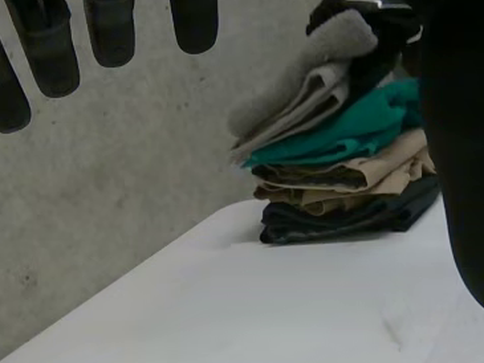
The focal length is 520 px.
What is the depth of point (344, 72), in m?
0.551
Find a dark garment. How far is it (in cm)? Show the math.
Location: (291, 225)
Edge pixels: (264, 229), (434, 200)
Apparent span = sqrt((434 - 264)**2 + (229 - 200)**2) = 172 px
Actual span ~ 21.0 cm
Distance from the camera = focal length * actual span / apparent span = 520 * 21.0 / 172 = 63.5 cm
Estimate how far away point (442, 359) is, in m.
0.367
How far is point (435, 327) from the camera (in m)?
0.404
